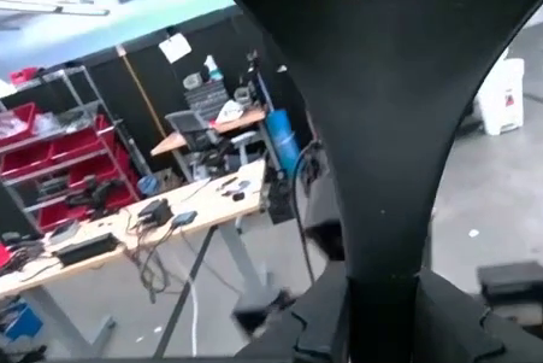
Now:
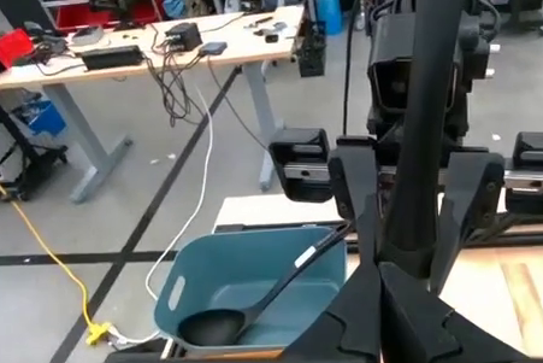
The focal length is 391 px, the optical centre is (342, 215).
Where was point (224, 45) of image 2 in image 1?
[194, 213]
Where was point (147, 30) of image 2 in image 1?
[121, 214]
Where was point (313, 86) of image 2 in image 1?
[287, 228]
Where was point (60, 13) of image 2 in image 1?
[42, 214]
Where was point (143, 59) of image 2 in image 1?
[118, 244]
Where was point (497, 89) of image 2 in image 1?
[460, 187]
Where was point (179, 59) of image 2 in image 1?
[153, 236]
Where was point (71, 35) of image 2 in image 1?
[48, 235]
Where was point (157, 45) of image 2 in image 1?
[130, 227]
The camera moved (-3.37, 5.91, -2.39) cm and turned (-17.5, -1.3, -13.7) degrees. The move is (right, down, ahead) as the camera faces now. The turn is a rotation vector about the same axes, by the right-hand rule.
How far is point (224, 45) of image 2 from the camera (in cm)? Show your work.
Match in image 1: (194, 213)
Lens distortion: small
Without the rotation = (194, 213) rotated by (17.5, 1.3, 13.7) degrees = (215, 54)
Disparity in x = 215 - 224 = -9 px, too small to triangulate
Depth by eye: about 187.5 cm
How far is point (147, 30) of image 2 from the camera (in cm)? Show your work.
Match in image 1: (121, 214)
Lens distortion: small
Without the rotation = (121, 214) rotated by (17.5, 1.3, 13.7) degrees = (139, 37)
Disparity in x = 139 - 147 = -8 px, too small to triangulate
Depth by eye: about 216.6 cm
